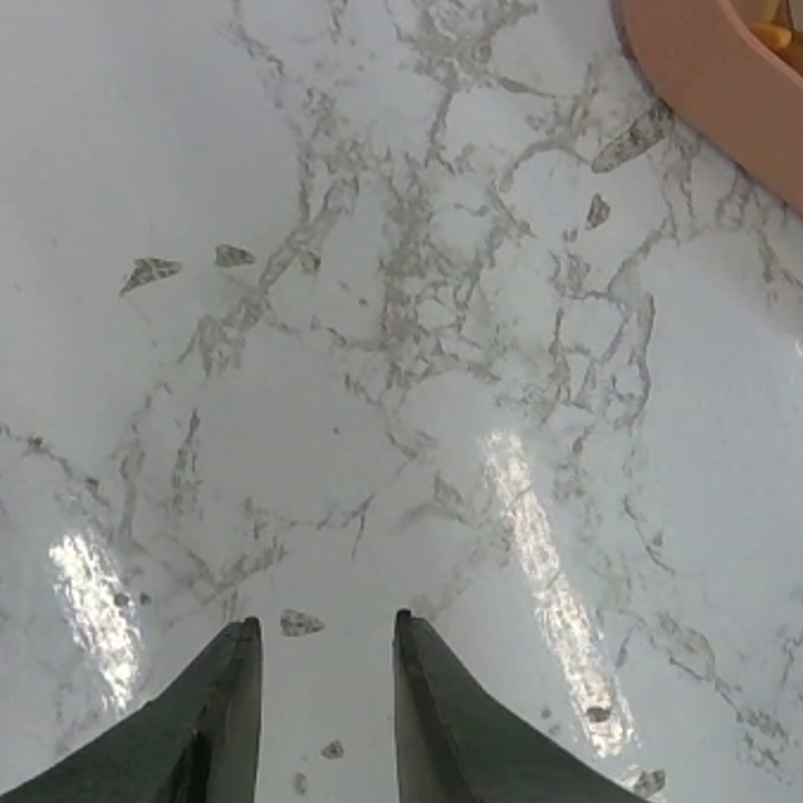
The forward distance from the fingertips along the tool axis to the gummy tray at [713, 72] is 127 millimetres.
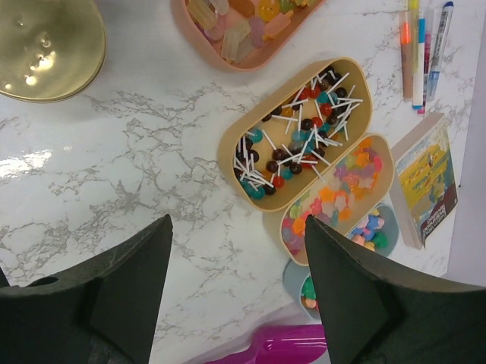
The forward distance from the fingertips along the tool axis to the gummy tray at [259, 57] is 202 millimetres.
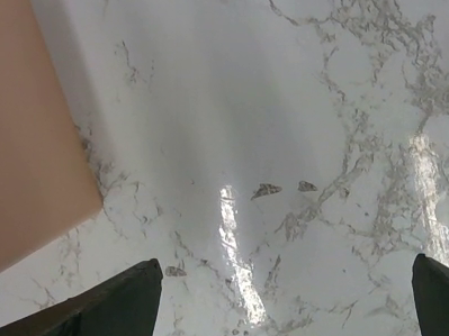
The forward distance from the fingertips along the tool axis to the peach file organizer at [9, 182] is 22 millimetres.
